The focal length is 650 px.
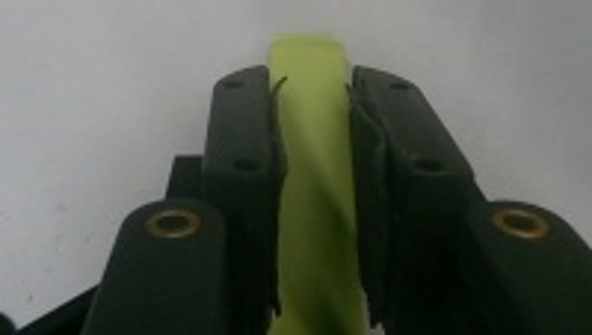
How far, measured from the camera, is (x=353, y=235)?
0.08m

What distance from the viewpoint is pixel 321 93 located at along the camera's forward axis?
0.09m

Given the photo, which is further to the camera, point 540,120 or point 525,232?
point 540,120

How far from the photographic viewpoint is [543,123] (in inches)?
4.64

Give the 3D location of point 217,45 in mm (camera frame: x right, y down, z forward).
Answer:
(-15, -23, 120)

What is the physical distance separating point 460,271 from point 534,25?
0.07 metres

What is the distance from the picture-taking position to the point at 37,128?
112 mm

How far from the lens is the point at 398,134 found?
0.08 metres

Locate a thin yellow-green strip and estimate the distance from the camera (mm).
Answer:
(312, 200), 85 mm

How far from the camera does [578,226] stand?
0.11m

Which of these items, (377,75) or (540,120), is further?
(540,120)

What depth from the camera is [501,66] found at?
12.2cm

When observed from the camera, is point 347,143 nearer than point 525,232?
No

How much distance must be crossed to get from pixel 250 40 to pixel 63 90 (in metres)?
0.04

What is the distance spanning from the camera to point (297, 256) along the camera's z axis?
0.08 m

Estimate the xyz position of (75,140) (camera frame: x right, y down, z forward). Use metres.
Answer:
(-0.039, -0.005, 0.111)

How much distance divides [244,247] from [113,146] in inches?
1.79

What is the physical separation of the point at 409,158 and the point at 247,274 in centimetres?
2.3
